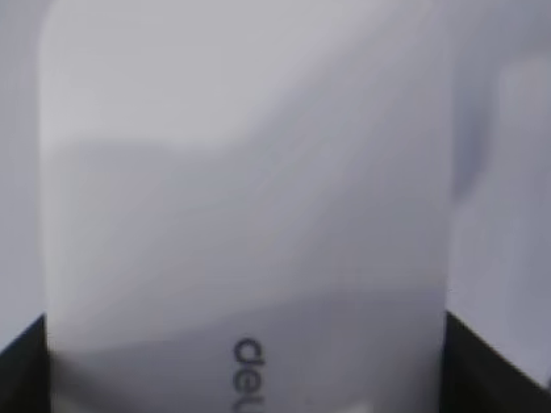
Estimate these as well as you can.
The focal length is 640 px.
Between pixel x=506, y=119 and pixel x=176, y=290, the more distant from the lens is pixel x=506, y=119.
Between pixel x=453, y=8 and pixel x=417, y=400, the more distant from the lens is pixel x=453, y=8.
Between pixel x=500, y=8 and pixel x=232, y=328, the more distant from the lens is pixel x=500, y=8.
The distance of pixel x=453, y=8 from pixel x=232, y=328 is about 17.9 centimeters.
